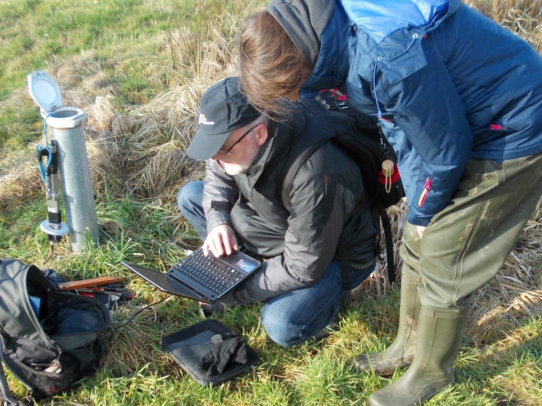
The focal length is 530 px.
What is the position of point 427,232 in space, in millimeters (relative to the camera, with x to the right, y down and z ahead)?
(673, 128, 2271)

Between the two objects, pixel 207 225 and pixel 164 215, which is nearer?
pixel 207 225

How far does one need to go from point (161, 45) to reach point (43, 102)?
10.5ft

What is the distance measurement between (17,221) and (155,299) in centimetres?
136

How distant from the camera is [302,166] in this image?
243cm

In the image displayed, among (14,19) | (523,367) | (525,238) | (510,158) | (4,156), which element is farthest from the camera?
(14,19)

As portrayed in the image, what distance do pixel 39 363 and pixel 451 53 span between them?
2278 millimetres

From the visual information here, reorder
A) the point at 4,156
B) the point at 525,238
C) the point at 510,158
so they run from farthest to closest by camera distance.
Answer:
the point at 4,156, the point at 525,238, the point at 510,158

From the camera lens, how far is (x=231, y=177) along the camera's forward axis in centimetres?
305

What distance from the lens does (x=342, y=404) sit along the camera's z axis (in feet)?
8.37

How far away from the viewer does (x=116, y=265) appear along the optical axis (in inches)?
133

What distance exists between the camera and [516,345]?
2893 millimetres

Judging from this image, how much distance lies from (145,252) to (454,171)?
2.26 meters

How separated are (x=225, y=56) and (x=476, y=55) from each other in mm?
3419

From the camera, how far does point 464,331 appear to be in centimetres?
265

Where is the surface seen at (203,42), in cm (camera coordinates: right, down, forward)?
(-64, -153, 501)

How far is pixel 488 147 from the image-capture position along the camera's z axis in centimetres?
201

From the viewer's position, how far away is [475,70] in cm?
184

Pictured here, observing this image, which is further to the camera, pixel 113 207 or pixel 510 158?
pixel 113 207

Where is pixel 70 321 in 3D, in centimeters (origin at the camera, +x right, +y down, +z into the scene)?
(-104, 62, 274)

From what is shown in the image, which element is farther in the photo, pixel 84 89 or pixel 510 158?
pixel 84 89

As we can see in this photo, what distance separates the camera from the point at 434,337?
94.3 inches

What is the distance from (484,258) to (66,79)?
4.79 metres
